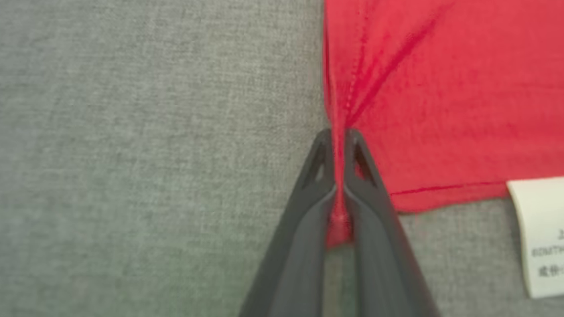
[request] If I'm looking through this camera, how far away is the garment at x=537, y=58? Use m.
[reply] 0.102m
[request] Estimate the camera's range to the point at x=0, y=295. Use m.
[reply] 0.093m
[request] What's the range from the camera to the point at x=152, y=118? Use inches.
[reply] 4.1in
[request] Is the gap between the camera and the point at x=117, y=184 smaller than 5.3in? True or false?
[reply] true
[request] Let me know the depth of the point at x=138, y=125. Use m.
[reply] 0.104m
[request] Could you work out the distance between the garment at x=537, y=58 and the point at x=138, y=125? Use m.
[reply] 0.138m
